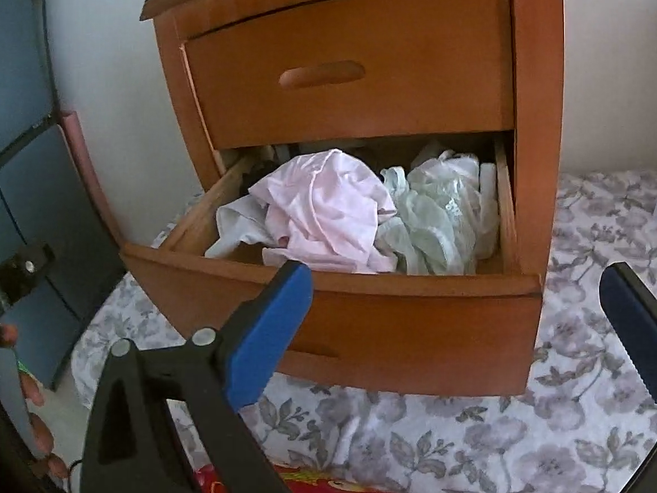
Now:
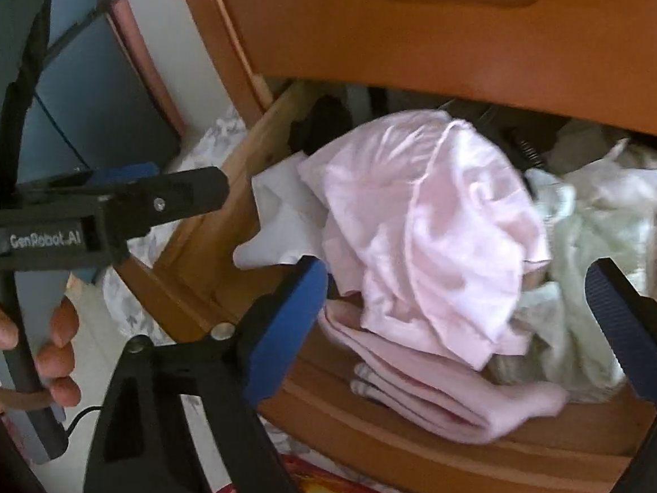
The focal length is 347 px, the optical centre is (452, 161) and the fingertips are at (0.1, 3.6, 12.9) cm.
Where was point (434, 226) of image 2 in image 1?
[325, 195]
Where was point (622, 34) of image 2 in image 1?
[411, 79]
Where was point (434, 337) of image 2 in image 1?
[330, 248]
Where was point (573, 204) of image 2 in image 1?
[404, 177]
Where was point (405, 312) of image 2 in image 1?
[313, 239]
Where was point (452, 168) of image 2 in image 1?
[334, 168]
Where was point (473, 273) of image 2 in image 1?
[349, 215]
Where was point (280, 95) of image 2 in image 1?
[231, 167]
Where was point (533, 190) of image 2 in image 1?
[383, 176]
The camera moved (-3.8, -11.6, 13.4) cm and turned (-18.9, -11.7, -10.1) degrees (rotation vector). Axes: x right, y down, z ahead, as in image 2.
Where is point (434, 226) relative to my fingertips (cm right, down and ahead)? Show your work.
In image 1: (325, 195)
Lens distortion: small
With the camera's turn undone = (325, 195) rotated by (18.9, 11.7, 10.1) degrees = (405, 64)
Shift in y = 64 − 226 = -162 px
Pixels from centre = 64 − 161 = -97 px
Depth = (focal length × move down − pixels from centre × move ahead) ÷ shift = (347 × (-11.6) − (-97) × 13.4) ÷ (-162) = (-4025.2 − (-1299.8)) ÷ (-162) = -2725.4 ÷ (-162) = 16.8 cm
Right of the camera = (x − centre x) × depth ÷ focal length = (434 − 452) × 16.8 ÷ 347 = -0.9 cm
Down from the camera = (y − centre y) × depth ÷ focal length = (226 − 161) × 16.8 ÷ 347 = 3.1 cm
From the fingertips = (right, down, depth) − fingertips = (-0.9, 3.1, 16.8) − (0.1, 3.6, 12.9) = (-1.0, -0.5, 3.9) cm
Between the fingers? no
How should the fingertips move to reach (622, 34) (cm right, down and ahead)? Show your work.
In image 1: (411, 79)
Lens distortion: too large to triangulate
Estimated depth ≈ 15.0 cm
Right of the camera ≈ 8.5 cm
Down from the camera ≈ -6.3 cm
From the fingertips = (right, down, depth) − fingertips = (8.5, -6.3, 15.0) − (0.1, 3.6, 12.9) = (8.4, -9.9, 2.1) cm
Between the fingers? no
